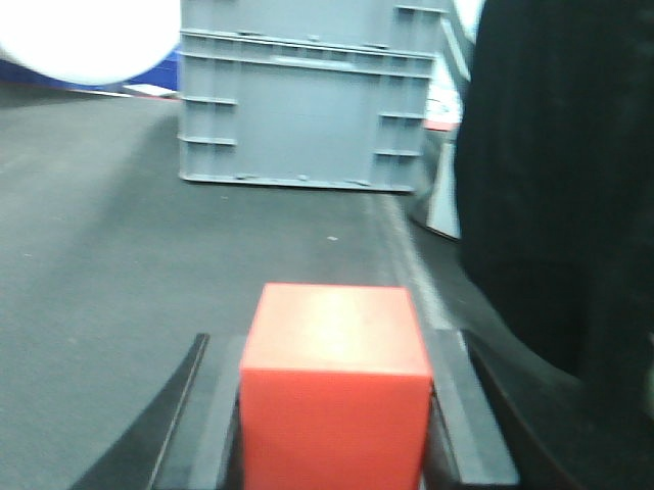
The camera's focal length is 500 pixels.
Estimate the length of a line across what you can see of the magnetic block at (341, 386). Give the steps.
True span ≈ 3.7 cm
Endpoints: (239, 386), (431, 386)
Apparent span = 431 - 239 = 192 px
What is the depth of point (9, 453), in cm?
34.7
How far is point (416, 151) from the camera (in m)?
0.875
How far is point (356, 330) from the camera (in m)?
0.096
